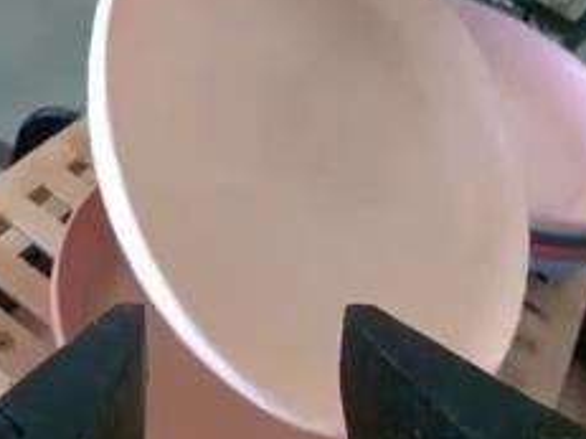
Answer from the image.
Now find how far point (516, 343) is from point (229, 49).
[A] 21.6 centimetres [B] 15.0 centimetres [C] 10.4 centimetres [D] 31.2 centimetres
[A]
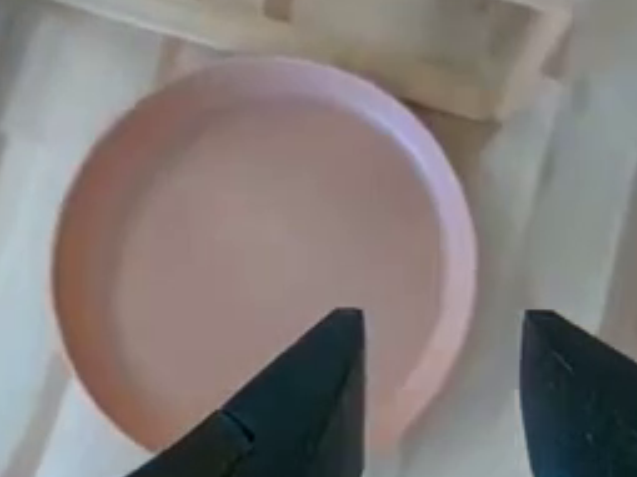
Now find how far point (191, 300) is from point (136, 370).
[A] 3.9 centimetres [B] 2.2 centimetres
[A]
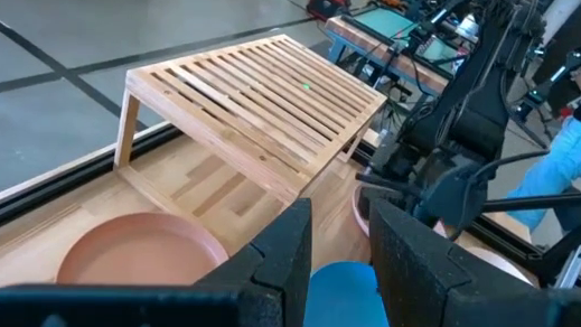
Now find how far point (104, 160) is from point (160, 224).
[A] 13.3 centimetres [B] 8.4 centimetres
[A]
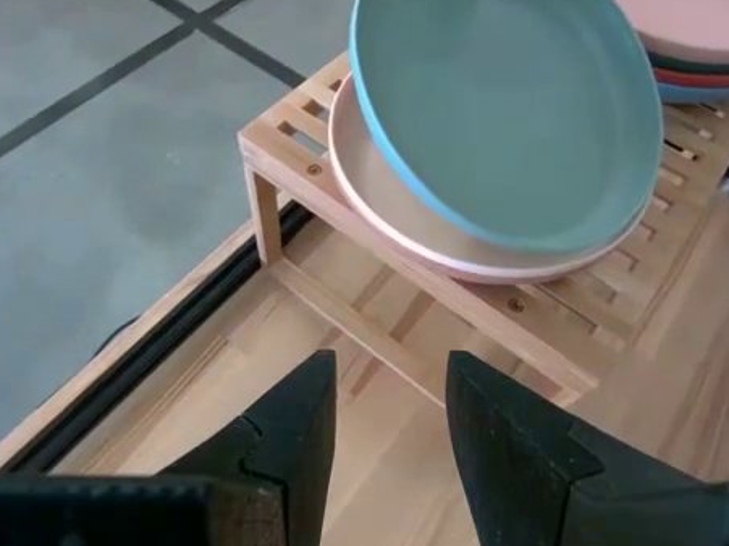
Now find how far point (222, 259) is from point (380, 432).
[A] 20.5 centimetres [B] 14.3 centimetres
[A]
